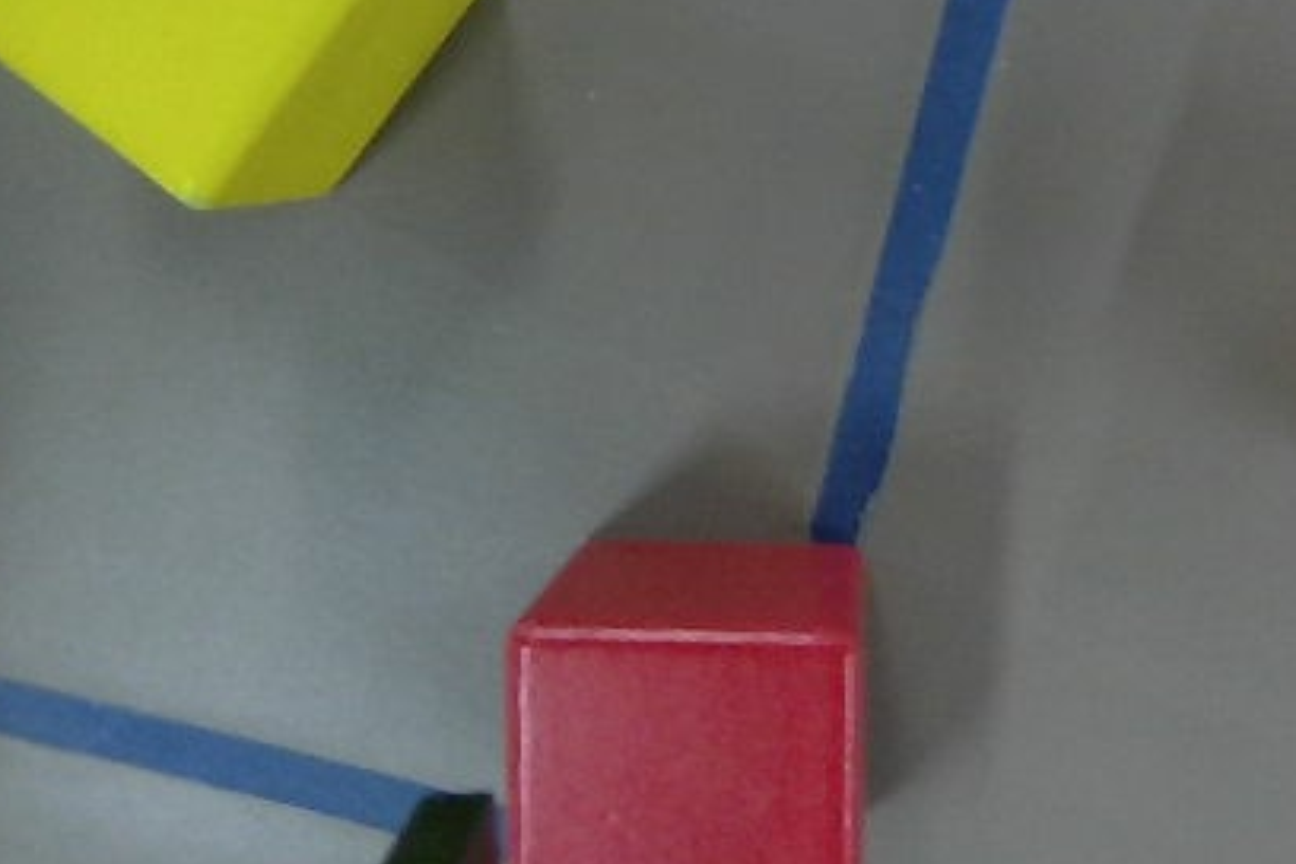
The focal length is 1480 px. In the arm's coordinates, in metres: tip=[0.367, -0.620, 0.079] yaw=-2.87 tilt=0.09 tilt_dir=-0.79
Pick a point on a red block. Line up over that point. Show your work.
Red block: pixel (684, 681)
Spot straight below the gripper: (924, 606)
Gap right in the image: about -0.033 m
Gap up in the image: about 0.003 m
Image right, in the arm's axes = (cos(yaw), sin(yaw)) = (cos(-2.87), sin(-2.87)) = (-0.963, -0.268)
Image up, in the arm's axes = (-sin(yaw), cos(yaw)) = (0.268, -0.963)
Move = gap right * image right + gap up * image up = -0.033 * (-0.963, -0.268) + 0.003 * (0.268, -0.963) = (0.033, 0.006) m
Goal = tip + move = (0.367, -0.620) + (0.033, 0.006) = (0.400, -0.614) m
Length of the move = sqrt(0.033^2 + 0.006^2) = 0.034 m
Lined up before the move (within 0.02 m)? 0.034 >= 0.02, so no
